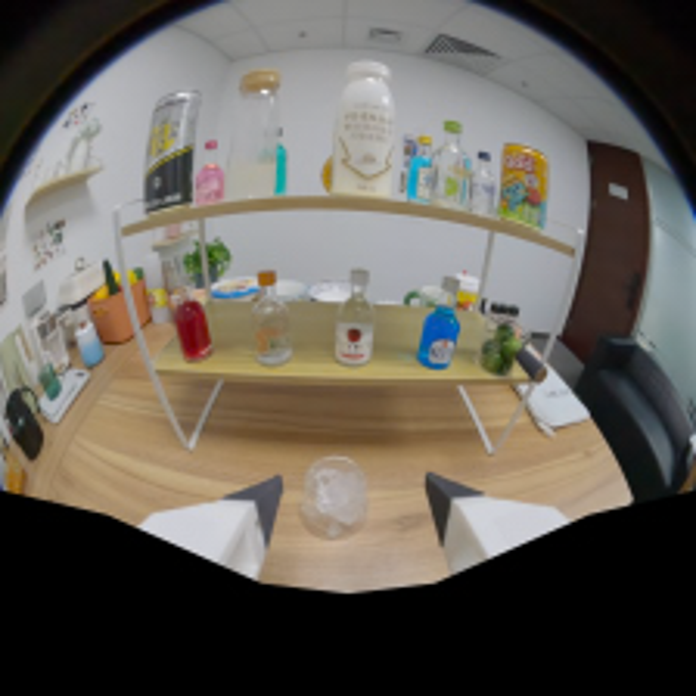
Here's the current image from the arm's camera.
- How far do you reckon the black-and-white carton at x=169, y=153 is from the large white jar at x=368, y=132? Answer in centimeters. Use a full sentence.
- The distance from the black-and-white carton at x=169, y=153 to the large white jar at x=368, y=132 is 18.1 centimeters.
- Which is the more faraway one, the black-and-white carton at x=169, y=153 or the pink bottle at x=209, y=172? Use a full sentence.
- Of the black-and-white carton at x=169, y=153 and the pink bottle at x=209, y=172, the one sitting further away is the pink bottle.
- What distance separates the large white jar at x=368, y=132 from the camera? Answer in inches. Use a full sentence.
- The large white jar at x=368, y=132 lies at roughly 6.4 inches from the camera.
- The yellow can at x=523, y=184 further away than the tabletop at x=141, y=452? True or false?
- False
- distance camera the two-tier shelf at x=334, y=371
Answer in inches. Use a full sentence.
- The camera is separated from the two-tier shelf at x=334, y=371 by 11.0 inches.
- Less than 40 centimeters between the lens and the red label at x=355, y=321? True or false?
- True
